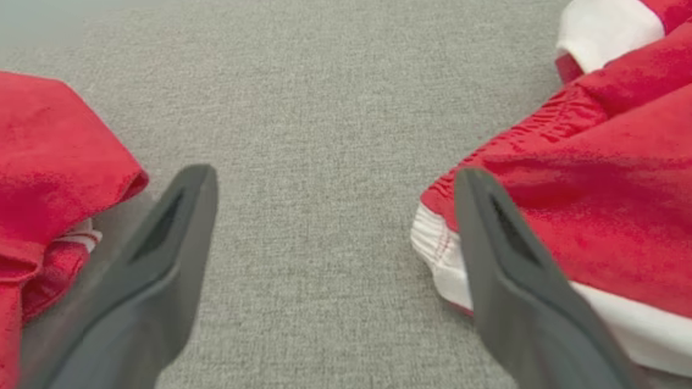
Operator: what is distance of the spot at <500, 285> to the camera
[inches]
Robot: 3.2 in.
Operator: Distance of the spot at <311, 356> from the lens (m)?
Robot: 0.188 m.
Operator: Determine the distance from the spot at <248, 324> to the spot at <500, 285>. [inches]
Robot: 5.1 in.
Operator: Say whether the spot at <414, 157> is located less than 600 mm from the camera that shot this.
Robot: Yes.
